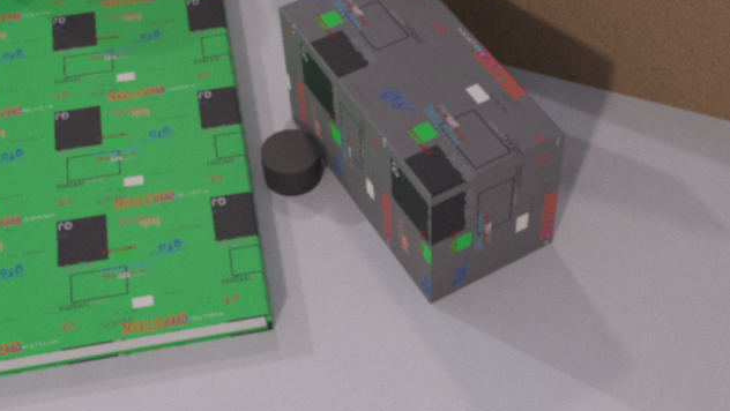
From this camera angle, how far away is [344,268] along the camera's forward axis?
0.57m

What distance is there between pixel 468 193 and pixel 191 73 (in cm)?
19.0

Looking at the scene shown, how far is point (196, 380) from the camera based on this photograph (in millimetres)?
533

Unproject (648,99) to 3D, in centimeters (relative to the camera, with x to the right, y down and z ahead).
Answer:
(14.2, -5.3, 62.4)

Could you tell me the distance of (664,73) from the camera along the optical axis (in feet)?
1.99

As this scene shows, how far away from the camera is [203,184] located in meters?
0.59

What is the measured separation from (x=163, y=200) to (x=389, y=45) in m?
0.13

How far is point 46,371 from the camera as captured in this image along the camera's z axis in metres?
0.54

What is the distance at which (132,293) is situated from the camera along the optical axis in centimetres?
54.8

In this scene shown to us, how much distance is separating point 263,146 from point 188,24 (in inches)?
3.95

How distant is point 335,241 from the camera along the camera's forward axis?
0.58 metres

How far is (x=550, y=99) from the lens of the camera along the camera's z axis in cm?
62.8

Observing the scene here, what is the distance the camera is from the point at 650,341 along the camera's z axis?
1.759 ft

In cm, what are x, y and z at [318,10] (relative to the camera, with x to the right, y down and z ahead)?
(-2.1, -8.7, 56.5)

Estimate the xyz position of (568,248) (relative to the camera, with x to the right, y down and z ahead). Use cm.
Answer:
(9.3, 2.0, 56.9)
